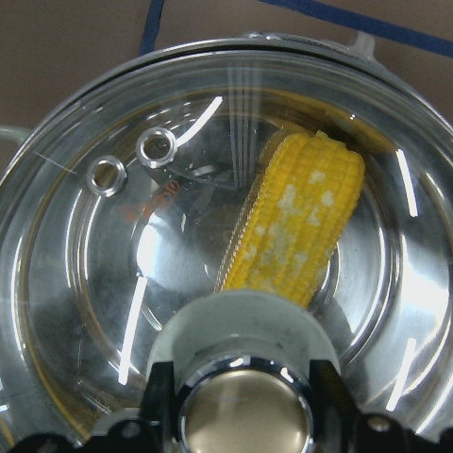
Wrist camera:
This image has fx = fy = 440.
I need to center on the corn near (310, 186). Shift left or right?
Right

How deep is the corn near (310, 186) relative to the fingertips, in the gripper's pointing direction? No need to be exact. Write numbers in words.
Six centimetres

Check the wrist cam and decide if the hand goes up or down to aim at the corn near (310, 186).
Up

